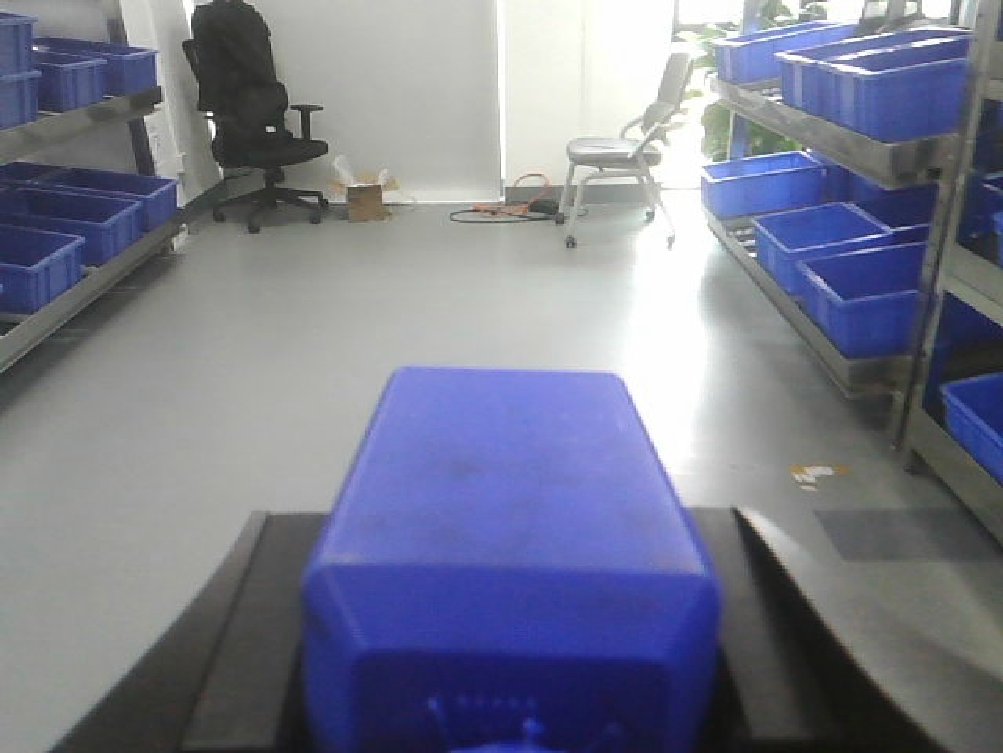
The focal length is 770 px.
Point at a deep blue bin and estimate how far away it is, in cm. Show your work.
Position in the image: (510, 571)
Opposite edges: (309, 560), (709, 560)
Span in the image = 709 - 309 = 400 px
Physical span ~ 3.9 cm
Distance from the camera = focal length * physical span / span in the image = 770 * 3.9 / 400 = 7.5 cm
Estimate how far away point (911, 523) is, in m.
1.700
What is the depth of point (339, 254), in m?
3.604
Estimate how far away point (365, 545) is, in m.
0.077
